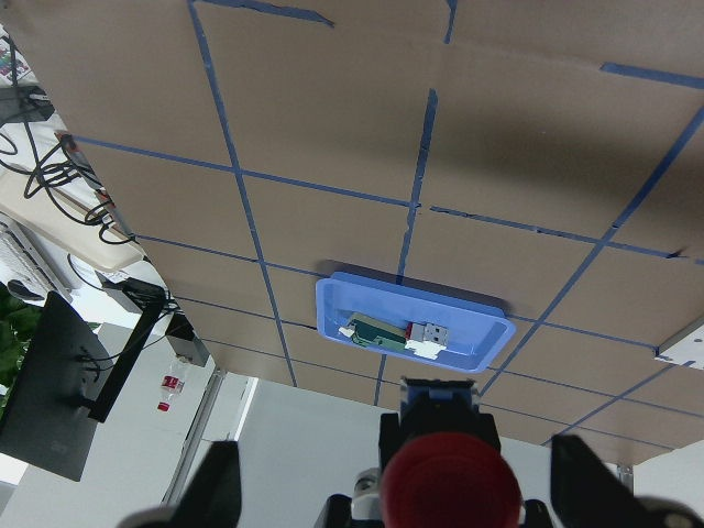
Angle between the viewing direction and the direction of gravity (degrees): 60
